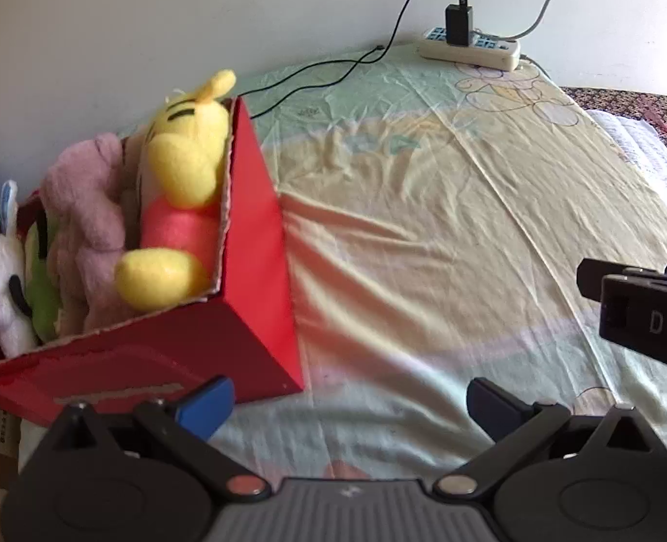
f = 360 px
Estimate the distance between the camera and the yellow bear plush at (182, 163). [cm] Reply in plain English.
It's 16.7 cm away.
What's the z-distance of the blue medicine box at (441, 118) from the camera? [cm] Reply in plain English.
I can't answer that: there isn't a blue medicine box in the photo.
